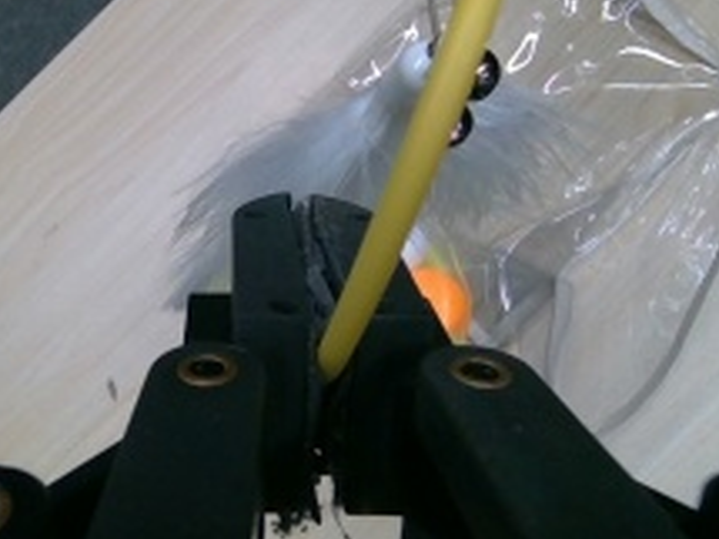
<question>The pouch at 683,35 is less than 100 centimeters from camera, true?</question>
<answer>Yes.</answer>
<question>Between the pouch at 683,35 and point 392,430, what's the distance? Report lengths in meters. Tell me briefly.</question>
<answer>The 3D distance between the pouch at 683,35 and point 392,430 comes to 0.506 meters.</answer>
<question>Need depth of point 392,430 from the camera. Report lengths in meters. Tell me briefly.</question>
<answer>From where the picture was taken, point 392,430 is about 0.086 meters away.</answer>
